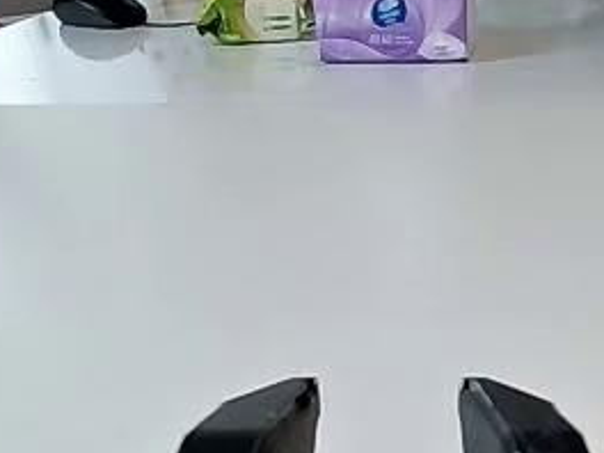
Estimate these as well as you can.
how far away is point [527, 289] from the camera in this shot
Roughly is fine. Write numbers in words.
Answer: Twenty-five centimetres
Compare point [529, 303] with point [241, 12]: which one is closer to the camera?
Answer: Point [529, 303]
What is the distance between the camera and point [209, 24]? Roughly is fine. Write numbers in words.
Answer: Seventy-one centimetres
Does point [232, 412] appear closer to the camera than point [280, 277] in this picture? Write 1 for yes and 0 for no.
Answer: 1
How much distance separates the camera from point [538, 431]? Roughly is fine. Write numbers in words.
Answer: Seven centimetres
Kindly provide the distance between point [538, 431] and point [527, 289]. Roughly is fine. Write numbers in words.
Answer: Nineteen centimetres
